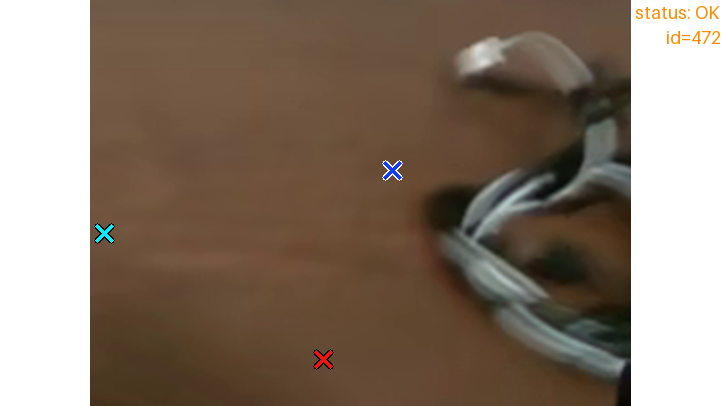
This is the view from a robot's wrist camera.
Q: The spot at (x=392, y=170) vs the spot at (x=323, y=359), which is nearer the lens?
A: It looks like the spot at (x=323, y=359) is nearer.
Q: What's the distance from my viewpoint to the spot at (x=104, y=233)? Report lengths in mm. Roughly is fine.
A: Estimated at 365 mm.
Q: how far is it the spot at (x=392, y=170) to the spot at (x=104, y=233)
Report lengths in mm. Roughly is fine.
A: Roughly 142 mm in a straight line.
